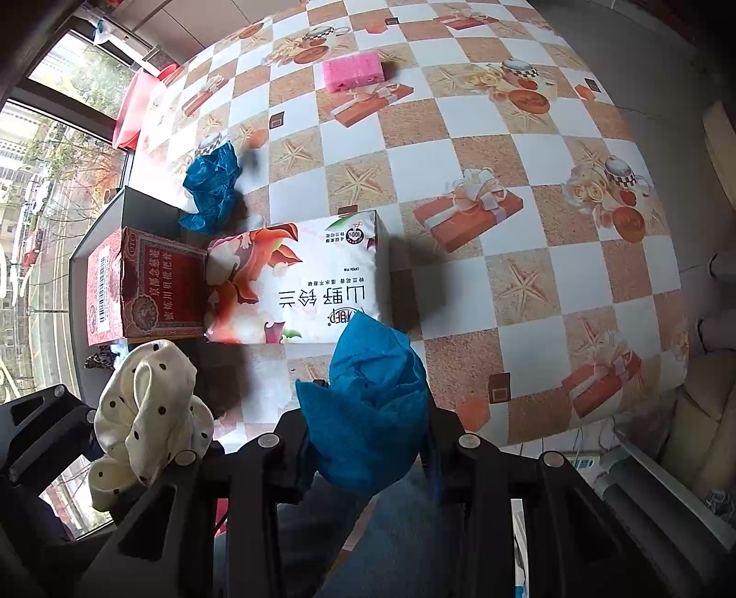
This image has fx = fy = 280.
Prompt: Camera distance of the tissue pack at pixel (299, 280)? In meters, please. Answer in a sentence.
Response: The depth of the tissue pack at pixel (299, 280) is 0.193 m.

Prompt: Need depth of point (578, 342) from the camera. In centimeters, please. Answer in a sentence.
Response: From where the picture was taken, point (578, 342) is about 20.8 cm away.

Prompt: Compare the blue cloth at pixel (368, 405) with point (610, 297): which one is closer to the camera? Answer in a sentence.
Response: Looking at the blue cloth at pixel (368, 405) and point (610, 297), what sits nearer the lens is the blue cloth at pixel (368, 405).

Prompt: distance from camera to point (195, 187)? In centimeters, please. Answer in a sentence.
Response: The camera is separated from point (195, 187) by 26.5 cm.

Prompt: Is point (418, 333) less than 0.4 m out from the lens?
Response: Yes

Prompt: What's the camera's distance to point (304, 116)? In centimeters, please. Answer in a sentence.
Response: The z-distance from the camera to point (304, 116) is 26.7 cm.

